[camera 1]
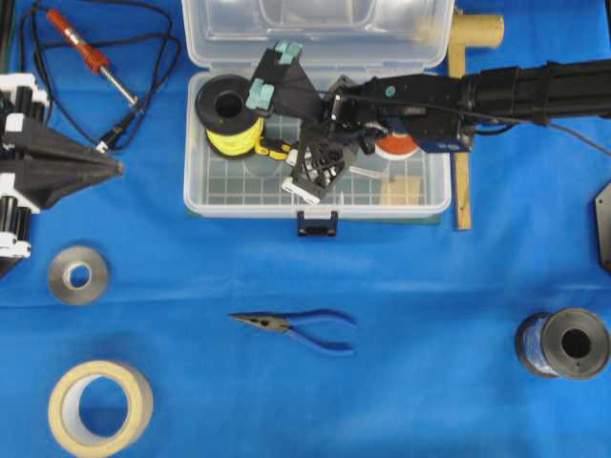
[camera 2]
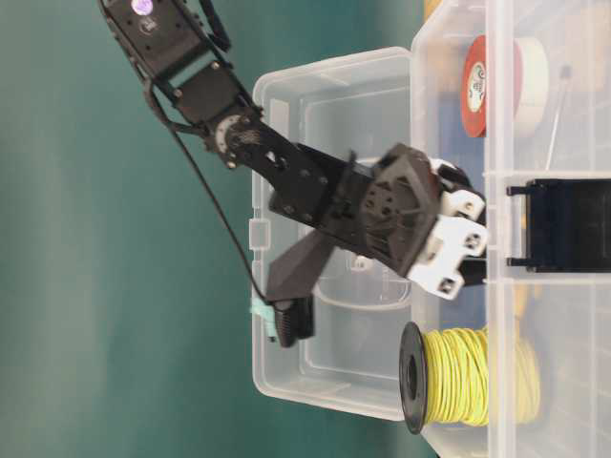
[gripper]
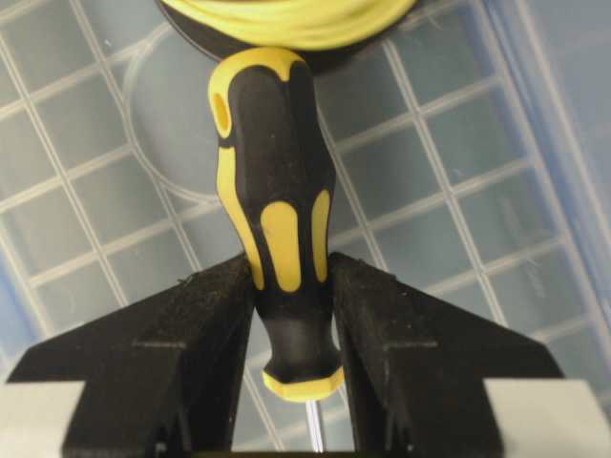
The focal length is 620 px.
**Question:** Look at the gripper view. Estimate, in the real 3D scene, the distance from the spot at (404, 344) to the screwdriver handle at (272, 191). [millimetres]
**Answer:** Roughly 44 mm.

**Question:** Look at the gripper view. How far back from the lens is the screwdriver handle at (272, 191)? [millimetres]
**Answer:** It's about 120 mm away.

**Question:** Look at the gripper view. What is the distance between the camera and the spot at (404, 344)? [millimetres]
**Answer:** 90 mm from the camera.

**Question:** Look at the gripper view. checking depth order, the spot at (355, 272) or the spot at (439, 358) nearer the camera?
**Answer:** The spot at (439, 358) sits closer.

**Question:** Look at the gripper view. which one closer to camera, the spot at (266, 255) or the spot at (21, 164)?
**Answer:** The spot at (266, 255) sits closer.

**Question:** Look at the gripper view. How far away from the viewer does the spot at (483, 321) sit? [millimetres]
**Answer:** 98 mm or so.

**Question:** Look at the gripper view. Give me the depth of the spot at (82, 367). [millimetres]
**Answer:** 82 mm.

